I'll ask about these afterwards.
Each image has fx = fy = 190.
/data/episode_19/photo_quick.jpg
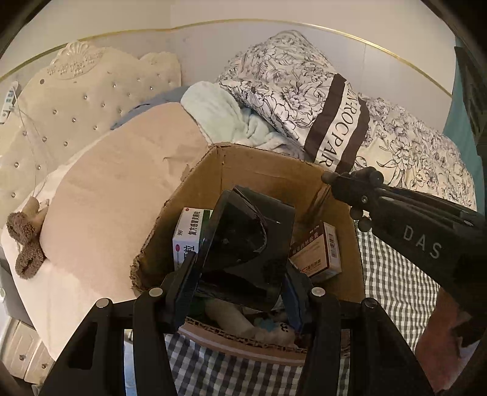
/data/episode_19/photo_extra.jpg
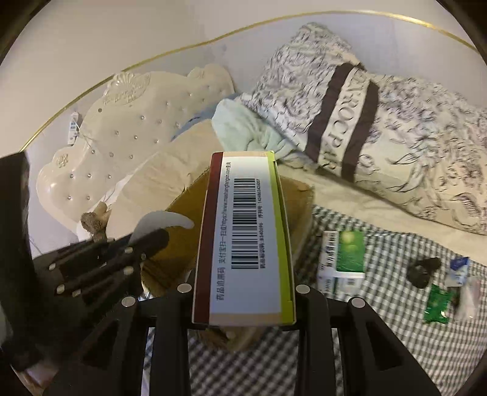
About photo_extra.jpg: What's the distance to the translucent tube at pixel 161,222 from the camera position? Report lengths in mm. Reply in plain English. The translucent tube at pixel 161,222 sits 169 millimeters from the camera.
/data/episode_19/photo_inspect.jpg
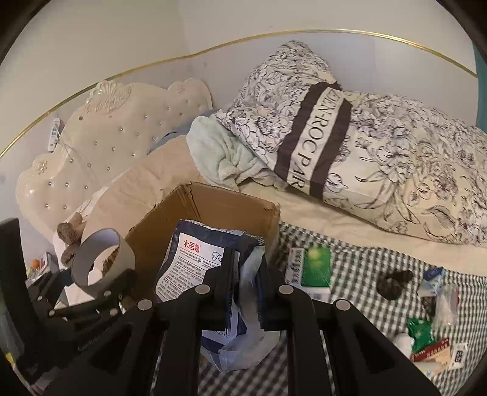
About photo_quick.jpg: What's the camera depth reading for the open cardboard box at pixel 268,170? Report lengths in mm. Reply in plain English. The z-distance from the camera to the open cardboard box at pixel 268,170 is 317 millimeters.
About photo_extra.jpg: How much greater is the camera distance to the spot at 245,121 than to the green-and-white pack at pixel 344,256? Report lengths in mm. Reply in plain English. The offset in depth of the spot at 245,121 relative to the green-and-white pack at pixel 344,256 is 288 millimeters.
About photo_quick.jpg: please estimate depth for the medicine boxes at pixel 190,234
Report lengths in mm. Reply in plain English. Measured from the camera, the medicine boxes at pixel 190,234 are 188 millimeters away.
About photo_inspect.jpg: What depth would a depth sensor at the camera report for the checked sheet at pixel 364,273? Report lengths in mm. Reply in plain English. In camera coordinates, the checked sheet at pixel 364,273 has a depth of 317 millimeters.
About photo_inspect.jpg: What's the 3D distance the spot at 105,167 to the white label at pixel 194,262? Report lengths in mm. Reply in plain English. The distance from the spot at 105,167 to the white label at pixel 194,262 is 1065 millimeters.
